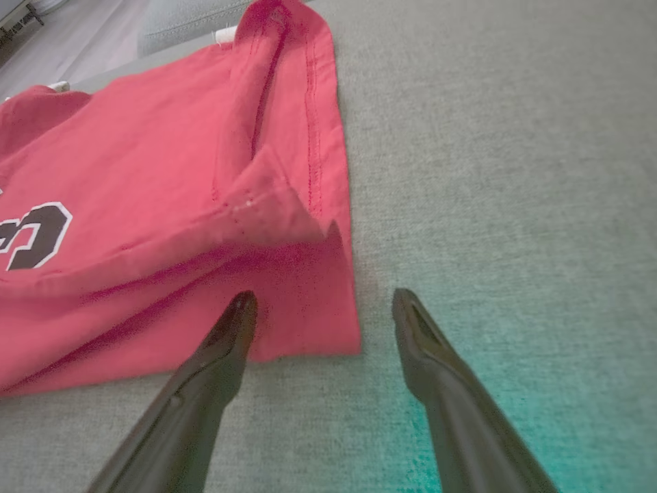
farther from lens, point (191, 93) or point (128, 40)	Point (128, 40).
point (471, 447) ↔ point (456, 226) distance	85 millimetres.
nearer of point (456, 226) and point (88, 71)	Point (456, 226).
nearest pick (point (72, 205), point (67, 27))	Point (72, 205).
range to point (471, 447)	59 millimetres.
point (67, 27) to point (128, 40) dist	957 millimetres.
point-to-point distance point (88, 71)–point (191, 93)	1733 millimetres.
